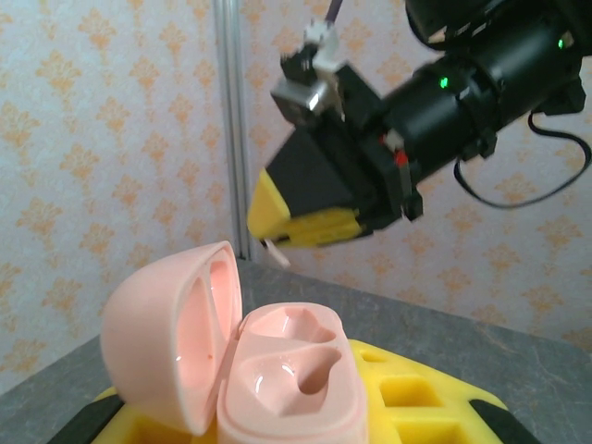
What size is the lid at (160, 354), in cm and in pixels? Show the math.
Real size ~ 2.8 cm
Opposite edges: (144, 413), (191, 249)
Size in the image = sqrt((191 - 144)**2 + (413 - 249)**2) = 171 px
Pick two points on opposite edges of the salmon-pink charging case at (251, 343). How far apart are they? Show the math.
Real size ~ 4.2 cm
Opposite edges: (101, 343), (348, 343)
Size in the image = 348 - 101 = 247 px
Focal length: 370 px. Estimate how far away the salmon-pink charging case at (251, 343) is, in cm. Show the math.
Distance from the camera = focal length * real size / size in the image = 370 * 4.2 / 247 = 6.3 cm
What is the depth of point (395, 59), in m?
0.614
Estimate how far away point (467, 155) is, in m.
0.203
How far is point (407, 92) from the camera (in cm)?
20.2
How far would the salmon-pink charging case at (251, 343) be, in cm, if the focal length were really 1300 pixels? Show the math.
Distance from the camera = focal length * real size / size in the image = 1300 * 4.2 / 247 = 22.1 cm
